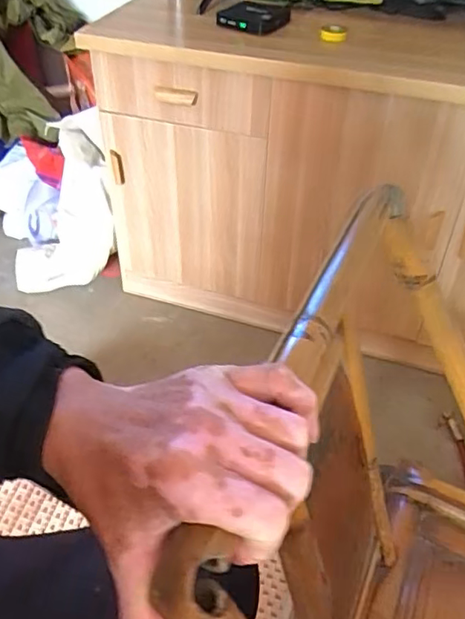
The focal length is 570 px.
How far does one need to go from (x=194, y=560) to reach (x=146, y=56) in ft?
3.465

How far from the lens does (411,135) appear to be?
3.390 ft

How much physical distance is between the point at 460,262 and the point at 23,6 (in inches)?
57.27

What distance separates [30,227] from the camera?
177.7cm

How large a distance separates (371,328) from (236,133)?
0.565 metres

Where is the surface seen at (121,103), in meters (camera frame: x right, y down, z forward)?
(-0.245, -0.454, 1.218)

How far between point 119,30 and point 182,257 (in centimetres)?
57.6

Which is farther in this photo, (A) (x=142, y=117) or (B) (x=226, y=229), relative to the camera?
(B) (x=226, y=229)

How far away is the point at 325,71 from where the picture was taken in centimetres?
98.7

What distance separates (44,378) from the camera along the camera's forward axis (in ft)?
1.076

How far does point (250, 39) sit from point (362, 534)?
0.961 m

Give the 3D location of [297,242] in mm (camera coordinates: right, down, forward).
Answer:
(153, -160, 1347)

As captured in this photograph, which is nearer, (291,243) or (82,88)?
(291,243)

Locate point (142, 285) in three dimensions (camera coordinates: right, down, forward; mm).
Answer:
(-255, -70, 1610)

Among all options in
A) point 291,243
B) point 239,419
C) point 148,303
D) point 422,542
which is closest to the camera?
point 239,419

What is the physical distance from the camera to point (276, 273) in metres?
1.417

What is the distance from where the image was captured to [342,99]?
1.019 meters

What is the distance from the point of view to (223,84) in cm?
108.3

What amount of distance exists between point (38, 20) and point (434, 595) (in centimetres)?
177.0

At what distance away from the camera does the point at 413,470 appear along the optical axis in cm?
74.8

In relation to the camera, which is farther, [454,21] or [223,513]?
[454,21]

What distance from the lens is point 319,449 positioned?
43.2 cm

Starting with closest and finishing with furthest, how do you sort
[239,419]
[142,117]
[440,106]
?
[239,419] < [440,106] < [142,117]
